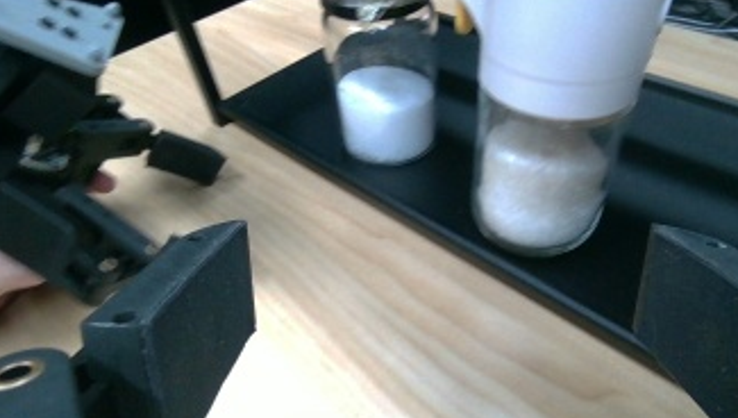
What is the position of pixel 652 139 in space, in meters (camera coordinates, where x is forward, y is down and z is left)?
(0.269, -0.039, -0.161)

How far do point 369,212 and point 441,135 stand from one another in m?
0.070

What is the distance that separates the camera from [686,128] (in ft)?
0.895

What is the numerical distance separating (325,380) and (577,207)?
0.410 feet

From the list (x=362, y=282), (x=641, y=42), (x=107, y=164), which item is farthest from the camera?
(x=107, y=164)

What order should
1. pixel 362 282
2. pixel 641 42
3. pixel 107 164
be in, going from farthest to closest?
pixel 107 164
pixel 362 282
pixel 641 42

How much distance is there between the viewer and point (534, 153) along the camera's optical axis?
0.188 metres

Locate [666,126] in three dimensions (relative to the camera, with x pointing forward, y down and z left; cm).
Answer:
(27.6, -4.8, -17.3)

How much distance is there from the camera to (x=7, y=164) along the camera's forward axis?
0.189 meters

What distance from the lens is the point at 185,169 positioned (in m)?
0.277

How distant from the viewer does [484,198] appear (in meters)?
0.218

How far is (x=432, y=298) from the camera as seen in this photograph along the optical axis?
0.709 ft

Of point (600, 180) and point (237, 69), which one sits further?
point (237, 69)

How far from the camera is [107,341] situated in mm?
65

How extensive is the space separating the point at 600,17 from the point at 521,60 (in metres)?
0.029

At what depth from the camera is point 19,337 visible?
22.5 cm

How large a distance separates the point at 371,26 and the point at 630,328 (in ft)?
0.572

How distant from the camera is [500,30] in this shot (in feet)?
0.562

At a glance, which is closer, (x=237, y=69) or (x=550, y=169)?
(x=550, y=169)

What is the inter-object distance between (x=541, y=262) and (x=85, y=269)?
18.8 cm

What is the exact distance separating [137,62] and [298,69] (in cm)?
14.8

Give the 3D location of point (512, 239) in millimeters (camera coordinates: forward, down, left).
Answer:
(215, 14, -64)
